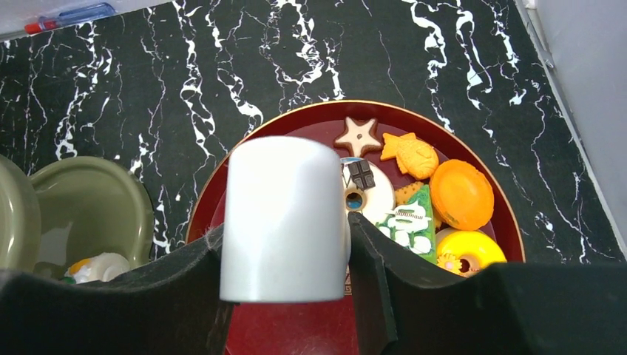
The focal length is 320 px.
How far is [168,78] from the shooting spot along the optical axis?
1.236 ft

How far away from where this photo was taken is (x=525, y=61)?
0.340 metres

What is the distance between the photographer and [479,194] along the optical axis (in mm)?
280

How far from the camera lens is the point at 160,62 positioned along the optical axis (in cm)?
38.4

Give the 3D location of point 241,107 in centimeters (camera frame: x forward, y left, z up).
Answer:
(35.9, 8.1, 8.2)

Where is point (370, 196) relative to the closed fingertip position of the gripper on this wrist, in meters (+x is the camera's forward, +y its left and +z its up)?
(0.106, -0.053, 0.005)

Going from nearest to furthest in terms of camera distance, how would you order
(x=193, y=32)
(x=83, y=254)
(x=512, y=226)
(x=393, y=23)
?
(x=512, y=226) < (x=83, y=254) < (x=393, y=23) < (x=193, y=32)

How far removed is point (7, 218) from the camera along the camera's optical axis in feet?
0.655

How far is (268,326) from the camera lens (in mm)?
297

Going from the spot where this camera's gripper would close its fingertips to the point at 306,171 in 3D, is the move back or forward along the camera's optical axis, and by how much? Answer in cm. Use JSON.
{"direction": "back", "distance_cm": 4.6}

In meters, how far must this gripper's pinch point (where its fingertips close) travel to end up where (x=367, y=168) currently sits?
0.118

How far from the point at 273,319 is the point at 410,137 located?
218mm

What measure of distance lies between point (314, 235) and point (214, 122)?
0.964ft

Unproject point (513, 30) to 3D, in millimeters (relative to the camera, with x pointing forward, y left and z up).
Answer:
(349, -220, 165)

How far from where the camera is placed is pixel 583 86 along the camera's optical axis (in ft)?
1.113

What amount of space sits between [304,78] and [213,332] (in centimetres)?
31.4

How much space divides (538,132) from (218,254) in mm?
346

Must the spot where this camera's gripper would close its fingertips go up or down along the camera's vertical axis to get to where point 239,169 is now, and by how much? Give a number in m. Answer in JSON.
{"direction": "up", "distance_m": 0.021}

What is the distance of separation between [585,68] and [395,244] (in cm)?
37.5

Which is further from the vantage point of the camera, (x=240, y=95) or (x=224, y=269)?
(x=240, y=95)

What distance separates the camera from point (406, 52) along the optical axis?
356 millimetres

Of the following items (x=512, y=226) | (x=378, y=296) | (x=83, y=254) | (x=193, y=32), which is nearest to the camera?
(x=378, y=296)

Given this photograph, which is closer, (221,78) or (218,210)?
(218,210)

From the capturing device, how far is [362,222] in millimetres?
125

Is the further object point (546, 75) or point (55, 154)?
point (55, 154)

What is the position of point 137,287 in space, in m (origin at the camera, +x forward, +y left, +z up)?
(0.061, 0.034, -0.020)

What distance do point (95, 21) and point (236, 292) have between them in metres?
0.473
